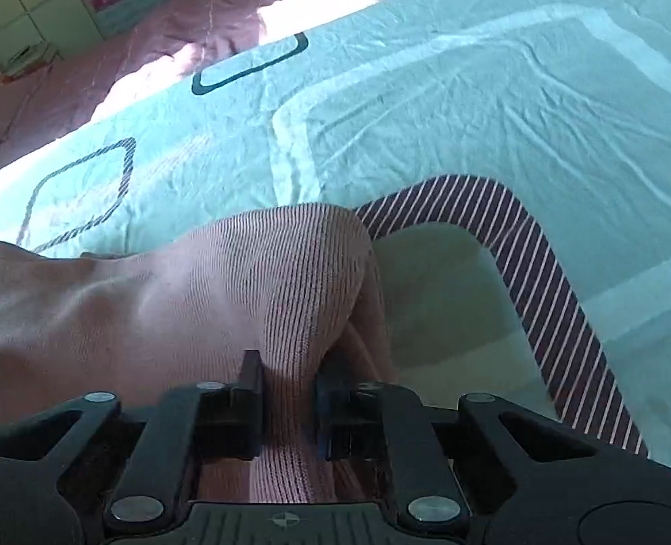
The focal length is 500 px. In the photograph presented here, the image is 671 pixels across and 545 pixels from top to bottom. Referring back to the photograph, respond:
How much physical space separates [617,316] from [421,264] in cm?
8.7

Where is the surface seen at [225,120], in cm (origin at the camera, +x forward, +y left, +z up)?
(34.8, 7.8, 10.9)

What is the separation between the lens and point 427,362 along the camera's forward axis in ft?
0.615

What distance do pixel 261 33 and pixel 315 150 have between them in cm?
88.5

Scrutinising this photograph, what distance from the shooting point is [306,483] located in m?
0.117

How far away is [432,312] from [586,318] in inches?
2.44

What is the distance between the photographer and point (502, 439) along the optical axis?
7.6 cm

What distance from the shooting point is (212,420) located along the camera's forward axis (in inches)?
3.72

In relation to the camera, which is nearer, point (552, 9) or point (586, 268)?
point (586, 268)

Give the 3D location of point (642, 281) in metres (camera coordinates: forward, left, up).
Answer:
(0.176, -0.124, -0.005)

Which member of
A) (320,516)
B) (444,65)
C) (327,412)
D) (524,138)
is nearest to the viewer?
(320,516)

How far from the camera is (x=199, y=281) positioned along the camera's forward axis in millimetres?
170

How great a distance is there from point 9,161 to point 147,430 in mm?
1455

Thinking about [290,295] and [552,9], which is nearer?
[290,295]

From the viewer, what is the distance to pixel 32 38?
1.952 meters

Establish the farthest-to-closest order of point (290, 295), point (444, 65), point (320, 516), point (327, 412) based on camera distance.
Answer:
point (444, 65)
point (290, 295)
point (327, 412)
point (320, 516)

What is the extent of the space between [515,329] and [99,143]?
366mm

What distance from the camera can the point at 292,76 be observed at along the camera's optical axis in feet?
1.177

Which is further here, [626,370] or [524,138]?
[524,138]

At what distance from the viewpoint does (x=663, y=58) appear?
0.246 m

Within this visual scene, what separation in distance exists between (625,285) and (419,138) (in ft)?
0.453

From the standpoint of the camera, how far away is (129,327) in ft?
0.566

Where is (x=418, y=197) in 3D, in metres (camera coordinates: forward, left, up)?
(0.241, -0.040, 0.036)
